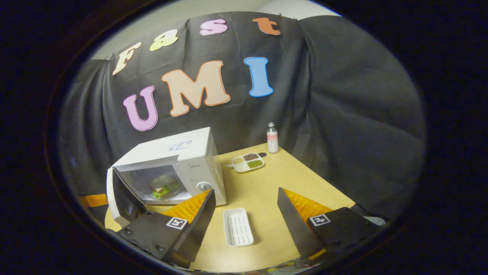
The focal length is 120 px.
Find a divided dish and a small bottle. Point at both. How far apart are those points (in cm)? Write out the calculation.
Divided dish: at (247, 162), depth ≈ 63.3 cm
Small bottle: at (272, 138), depth ≈ 65.0 cm
Difference in the image plane ≈ 19.0 cm
Depth difference = 65.0 - 63.3 = 1.7 cm
Total distance = √(difference in the image plane² + depth difference²) = √(19.0² + 1.7²) = 19.1 cm
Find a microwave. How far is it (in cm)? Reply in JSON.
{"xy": [171, 164], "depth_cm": 30.4}
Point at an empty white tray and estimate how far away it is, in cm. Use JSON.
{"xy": [238, 226], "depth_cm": 28.2}
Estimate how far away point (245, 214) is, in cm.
32.2
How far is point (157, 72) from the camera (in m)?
0.477
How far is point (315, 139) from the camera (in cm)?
86.5
